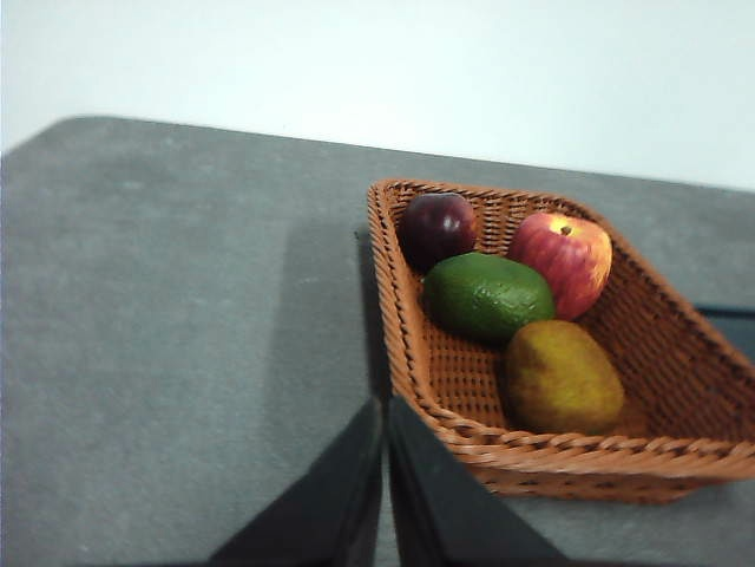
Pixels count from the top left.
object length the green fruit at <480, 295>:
82 mm.
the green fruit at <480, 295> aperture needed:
54 mm.
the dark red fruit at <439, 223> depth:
394 mm.
